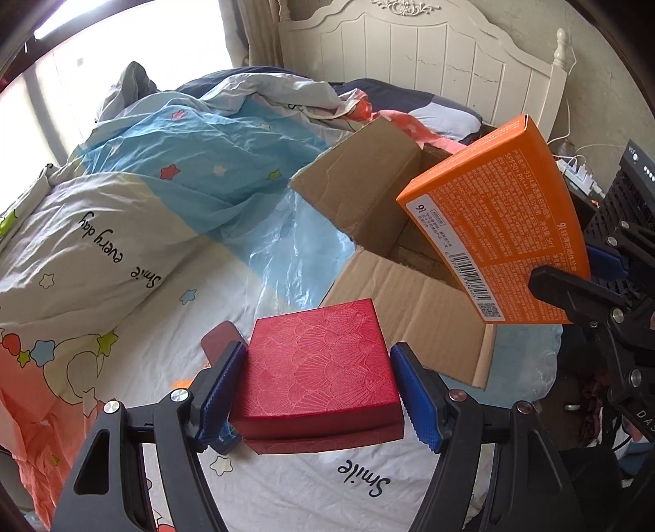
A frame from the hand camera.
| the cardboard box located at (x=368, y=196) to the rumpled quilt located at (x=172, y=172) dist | 331 mm. |
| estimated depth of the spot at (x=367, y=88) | 804 mm. |
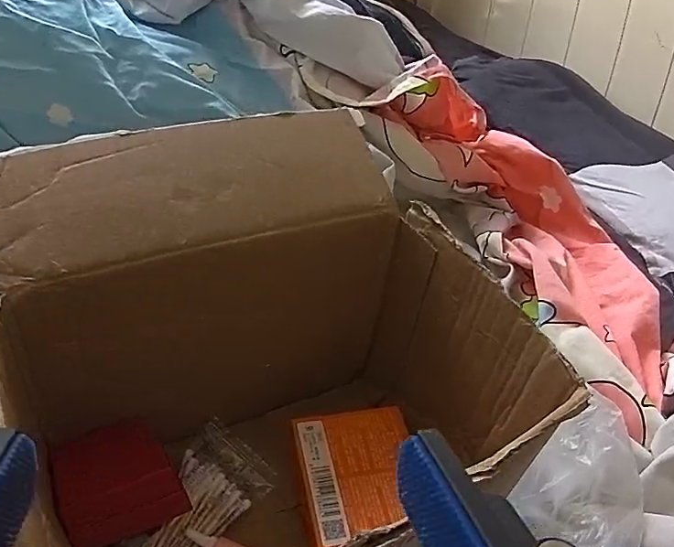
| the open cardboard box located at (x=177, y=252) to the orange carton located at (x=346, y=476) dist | 171 mm. |
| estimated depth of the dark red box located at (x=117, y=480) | 273 mm. |
